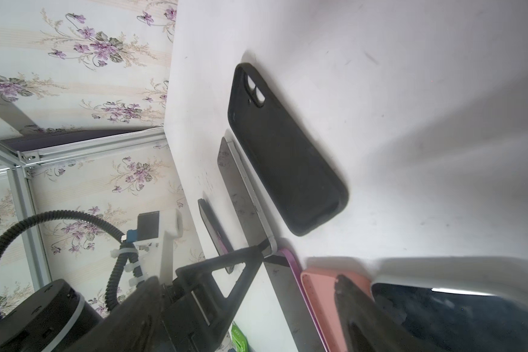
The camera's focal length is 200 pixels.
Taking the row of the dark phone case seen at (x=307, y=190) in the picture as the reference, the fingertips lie below it.
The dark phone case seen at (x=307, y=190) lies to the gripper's right.
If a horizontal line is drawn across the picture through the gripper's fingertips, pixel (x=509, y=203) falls above it.
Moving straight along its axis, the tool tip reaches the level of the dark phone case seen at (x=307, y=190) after 0.08 metres.
